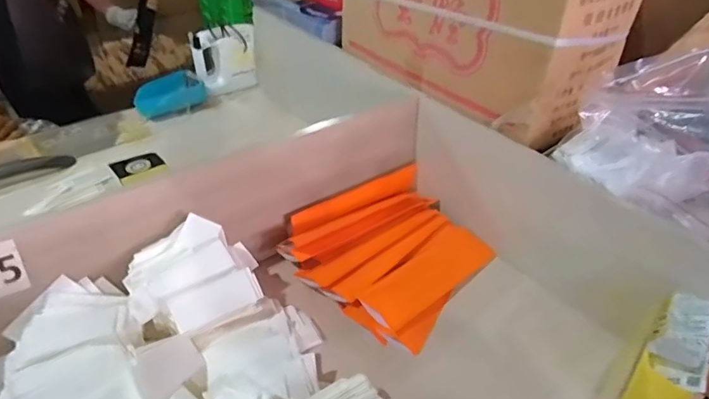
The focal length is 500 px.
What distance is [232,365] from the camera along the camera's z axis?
0.61 meters

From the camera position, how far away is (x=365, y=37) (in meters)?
0.94

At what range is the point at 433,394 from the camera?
64.4 centimetres

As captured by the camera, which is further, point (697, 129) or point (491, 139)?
point (491, 139)

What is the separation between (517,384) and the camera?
66.1 centimetres

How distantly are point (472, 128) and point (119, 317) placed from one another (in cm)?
57.3

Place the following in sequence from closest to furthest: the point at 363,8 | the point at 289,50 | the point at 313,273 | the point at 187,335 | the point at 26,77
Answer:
1. the point at 187,335
2. the point at 313,273
3. the point at 363,8
4. the point at 289,50
5. the point at 26,77

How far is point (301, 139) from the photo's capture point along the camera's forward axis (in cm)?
83.4

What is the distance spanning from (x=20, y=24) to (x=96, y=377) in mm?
1321

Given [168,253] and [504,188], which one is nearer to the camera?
[168,253]

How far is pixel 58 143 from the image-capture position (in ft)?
3.44

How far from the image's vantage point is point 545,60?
0.70 m

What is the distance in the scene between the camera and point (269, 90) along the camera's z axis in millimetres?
1204

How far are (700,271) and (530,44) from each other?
0.37 m

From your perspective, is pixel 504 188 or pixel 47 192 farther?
pixel 47 192

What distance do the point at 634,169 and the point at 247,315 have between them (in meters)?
0.58

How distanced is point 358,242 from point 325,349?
0.17 metres

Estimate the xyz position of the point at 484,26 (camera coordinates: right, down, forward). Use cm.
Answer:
(19.0, -25.0, 72.9)

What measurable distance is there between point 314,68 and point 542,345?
73.2cm

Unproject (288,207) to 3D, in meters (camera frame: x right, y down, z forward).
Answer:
(-0.105, 0.014, 0.819)

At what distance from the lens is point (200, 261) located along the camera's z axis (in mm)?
638

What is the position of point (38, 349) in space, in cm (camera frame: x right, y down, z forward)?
(-36.0, 17.3, 58.7)

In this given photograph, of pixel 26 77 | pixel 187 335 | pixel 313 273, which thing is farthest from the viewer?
pixel 26 77
